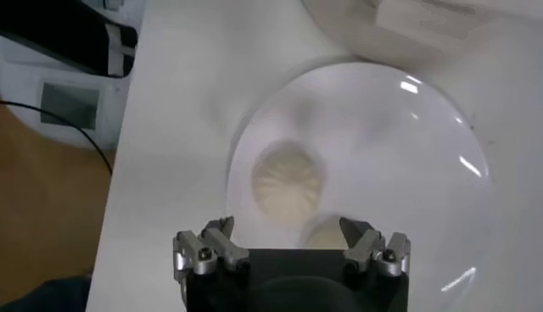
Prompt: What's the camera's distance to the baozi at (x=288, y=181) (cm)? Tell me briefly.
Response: Seen from the camera, the baozi at (x=288, y=181) lies at a depth of 30.8 centimetres.

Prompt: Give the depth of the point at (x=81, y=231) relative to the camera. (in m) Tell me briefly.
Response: Measured from the camera, the point at (x=81, y=231) is 1.008 metres away.

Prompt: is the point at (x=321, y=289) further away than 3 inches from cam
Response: yes

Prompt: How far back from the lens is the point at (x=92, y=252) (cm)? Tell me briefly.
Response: Relative to the camera, the point at (x=92, y=252) sits at a depth of 100.3 centimetres.

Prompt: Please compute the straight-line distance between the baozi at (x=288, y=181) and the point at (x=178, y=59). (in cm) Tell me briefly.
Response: The distance separating the baozi at (x=288, y=181) and the point at (x=178, y=59) is roughly 20.8 centimetres.

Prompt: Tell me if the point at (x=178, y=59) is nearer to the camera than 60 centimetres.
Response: yes

